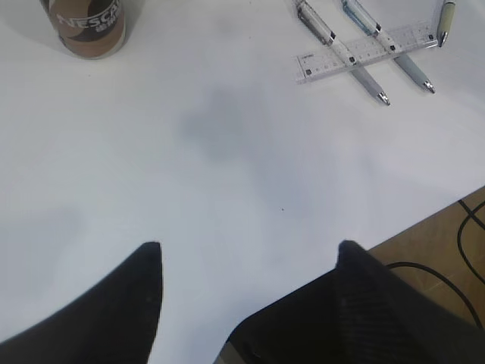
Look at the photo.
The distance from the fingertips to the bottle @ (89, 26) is 243 millimeters.
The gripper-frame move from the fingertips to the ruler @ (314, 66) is 68 millimeters to the right, 35 millimeters up and 287 millimeters forward.
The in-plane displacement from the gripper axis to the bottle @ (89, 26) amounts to 118 millimeters to the left and 71 millimeters up.
